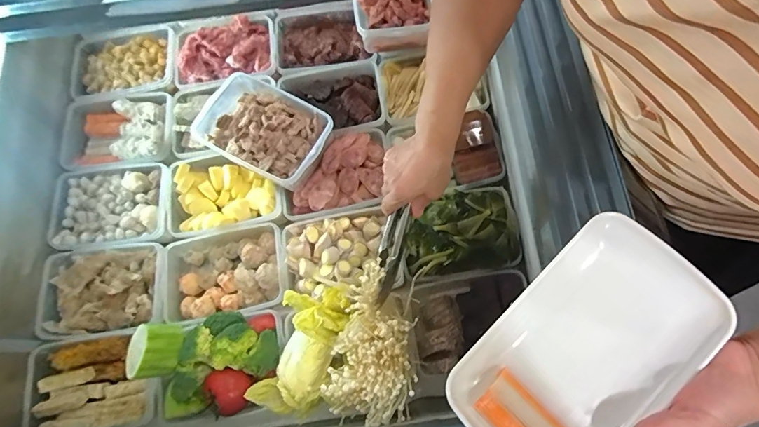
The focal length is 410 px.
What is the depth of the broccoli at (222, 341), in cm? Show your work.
Edge pixels: (184, 338), (279, 348)
Physical size ≈ 13.1 cm
Apparent size = √((279 - 184)² + (348 - 338)²) = 96 px
Depth = focal length × physical size / apparent size = 410 × 13.1 / 96 = 55.9 cm
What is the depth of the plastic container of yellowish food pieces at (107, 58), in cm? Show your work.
Edge pixels: (71, 70), (173, 55)
Physical size ≈ 18.1 cm
Apparent size = √((173 - 71)² + (70 - 55)²) = 103 px
Depth = focal length × physical size / apparent size = 410 × 18.1 / 103 = 72.0 cm
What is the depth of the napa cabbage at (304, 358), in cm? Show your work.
Edge pixels: (327, 285), (277, 414)
Physical size ≈ 18.2 cm
Apparent size = √((327 - 277)² + (414 - 285)²) = 138 px
Depth = focal length × physical size / apparent size = 410 × 18.2 / 138 = 54.1 cm
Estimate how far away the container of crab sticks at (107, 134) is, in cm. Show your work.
Edge pixels: (61, 137), (166, 126)
Physical size ≈ 17.9 cm
Apparent size = √((166 - 61)² + (137 - 126)²) = 106 px
Depth = focal length × physical size / apparent size = 410 × 17.9 / 106 = 69.2 cm
